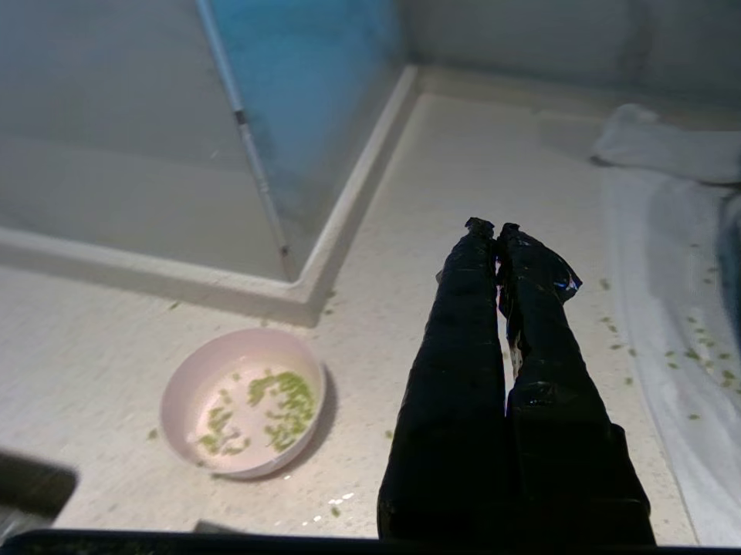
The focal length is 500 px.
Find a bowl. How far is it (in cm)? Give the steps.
Location: (196, 377)
Opposite edges: (212, 473), (277, 329)
Size in the image = sqrt((277 - 212)^2 + (473 - 329)^2) = 158 px
True size: about 11.7 cm
Depth = focal length * true size / size in the image = 500 * 11.7 / 158 = 37.0 cm
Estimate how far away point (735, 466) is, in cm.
38.9
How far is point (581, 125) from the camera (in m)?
0.669
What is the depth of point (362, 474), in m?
0.387
